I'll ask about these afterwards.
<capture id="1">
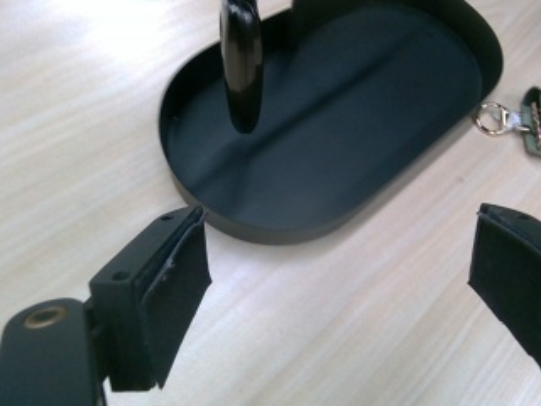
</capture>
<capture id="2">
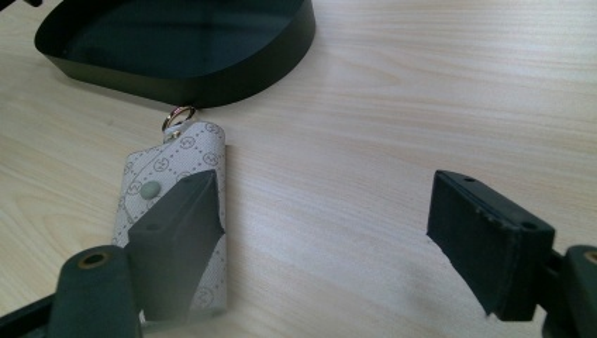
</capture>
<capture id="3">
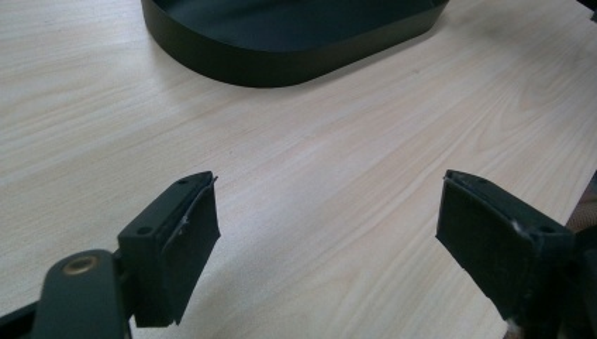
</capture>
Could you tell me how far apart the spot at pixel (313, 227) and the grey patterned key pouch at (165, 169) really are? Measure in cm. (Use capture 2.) 8.5 cm
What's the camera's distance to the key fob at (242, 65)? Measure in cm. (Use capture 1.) 17.4 cm
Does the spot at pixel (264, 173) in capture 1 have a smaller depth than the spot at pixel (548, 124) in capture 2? no
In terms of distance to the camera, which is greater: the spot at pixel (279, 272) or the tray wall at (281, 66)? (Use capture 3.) the tray wall at (281, 66)
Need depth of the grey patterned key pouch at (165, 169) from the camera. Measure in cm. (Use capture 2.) 16.4 cm
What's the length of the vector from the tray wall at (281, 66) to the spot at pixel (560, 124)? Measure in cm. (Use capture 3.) 24.7 cm
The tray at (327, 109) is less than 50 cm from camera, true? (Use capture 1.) yes
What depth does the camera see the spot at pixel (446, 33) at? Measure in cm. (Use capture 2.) 20.8 cm
